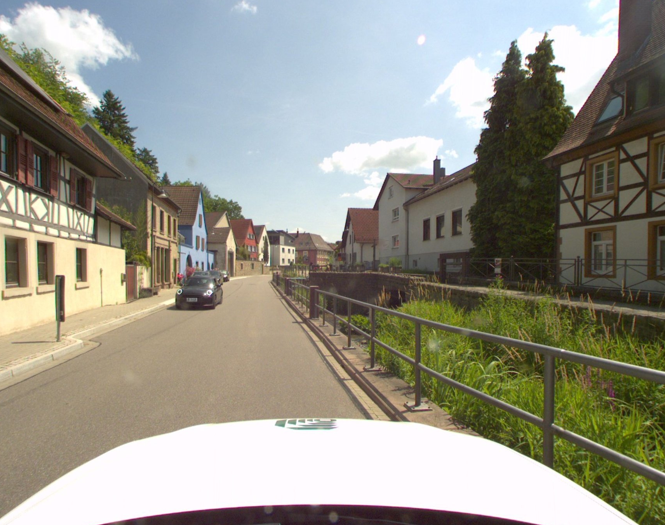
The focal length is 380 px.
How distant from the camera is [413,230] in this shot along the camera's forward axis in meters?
35.0

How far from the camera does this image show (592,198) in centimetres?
1555

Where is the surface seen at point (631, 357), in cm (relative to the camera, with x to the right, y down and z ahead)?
(450, 145, 612)

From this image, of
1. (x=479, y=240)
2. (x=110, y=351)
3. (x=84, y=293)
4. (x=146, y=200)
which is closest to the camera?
(x=110, y=351)

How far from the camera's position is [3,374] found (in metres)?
5.23

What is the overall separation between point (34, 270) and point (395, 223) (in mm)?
33032

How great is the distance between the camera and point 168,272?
29.6m

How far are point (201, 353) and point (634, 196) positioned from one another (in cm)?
1517

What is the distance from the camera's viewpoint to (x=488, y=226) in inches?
848

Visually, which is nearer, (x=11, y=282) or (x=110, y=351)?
(x=110, y=351)

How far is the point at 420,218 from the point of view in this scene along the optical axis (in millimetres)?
33480

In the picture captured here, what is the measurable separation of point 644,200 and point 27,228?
19024mm

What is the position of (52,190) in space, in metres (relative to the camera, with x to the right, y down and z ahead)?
(-8.36, -2.11, 10.54)

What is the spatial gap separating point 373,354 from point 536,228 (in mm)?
16461

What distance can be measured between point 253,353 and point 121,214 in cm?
1890

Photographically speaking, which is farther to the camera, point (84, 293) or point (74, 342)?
point (84, 293)

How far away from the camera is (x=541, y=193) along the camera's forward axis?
19559 millimetres

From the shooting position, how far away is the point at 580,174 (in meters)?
16.2

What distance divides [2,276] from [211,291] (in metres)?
8.77

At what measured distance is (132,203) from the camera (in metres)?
23.3

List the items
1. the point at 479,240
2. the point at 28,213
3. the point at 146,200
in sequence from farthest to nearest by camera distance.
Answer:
the point at 146,200 > the point at 479,240 > the point at 28,213

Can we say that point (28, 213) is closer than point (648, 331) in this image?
No

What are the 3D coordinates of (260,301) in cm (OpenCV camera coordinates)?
(-417, 218, 2091)
